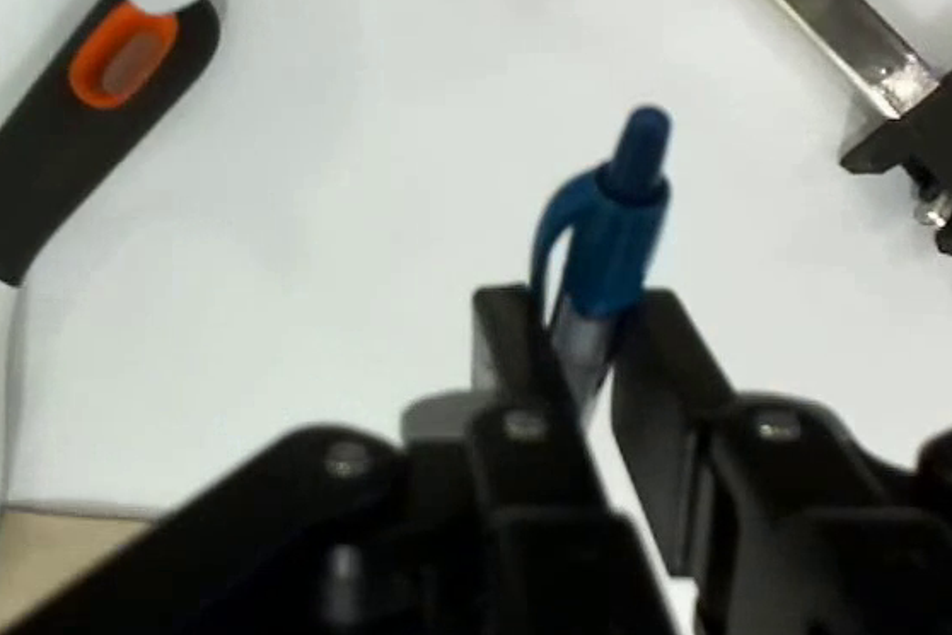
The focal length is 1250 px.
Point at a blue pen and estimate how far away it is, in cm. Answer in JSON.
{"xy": [604, 210], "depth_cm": 15.9}
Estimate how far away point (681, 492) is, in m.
0.136
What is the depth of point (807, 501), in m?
0.112
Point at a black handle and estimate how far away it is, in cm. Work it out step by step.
Location: (89, 108)
Opposite edges: (35, 85), (122, 158)
Apparent span = √((122 - 35)² + (158 - 85)²) = 114 px
True span ≈ 3.2 cm
Depth = focal length × true span / apparent span = 1250 × 3.2 / 114 = 35.1 cm
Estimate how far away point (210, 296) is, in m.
0.386
